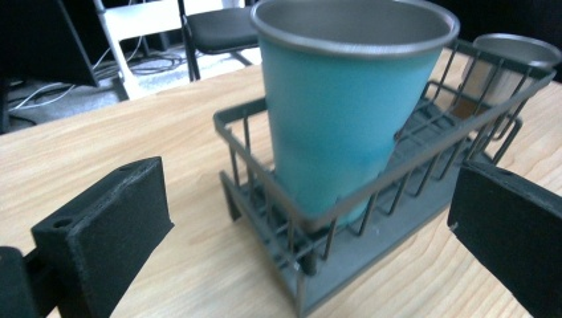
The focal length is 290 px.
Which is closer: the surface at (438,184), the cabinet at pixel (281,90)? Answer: not in the image
how much further is the steel cup at pixel (504,85) than the surface at (378,276) from the cam Answer: 8.5 cm
